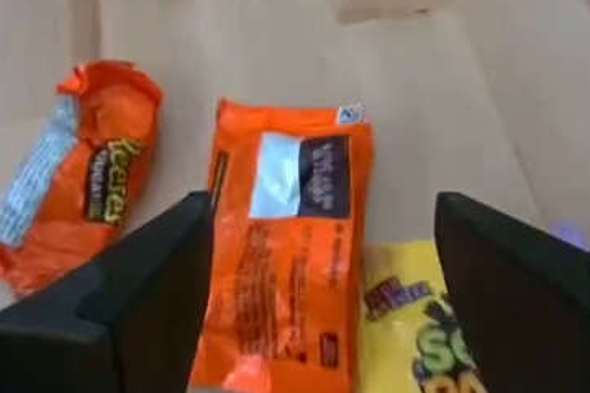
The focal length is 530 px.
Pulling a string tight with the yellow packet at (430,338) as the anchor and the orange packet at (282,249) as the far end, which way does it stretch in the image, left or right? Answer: left
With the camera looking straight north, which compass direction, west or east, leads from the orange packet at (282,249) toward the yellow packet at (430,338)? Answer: east
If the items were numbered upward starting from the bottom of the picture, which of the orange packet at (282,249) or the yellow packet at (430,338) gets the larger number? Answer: the orange packet
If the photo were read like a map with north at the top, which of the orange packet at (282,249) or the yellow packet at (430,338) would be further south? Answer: the yellow packet
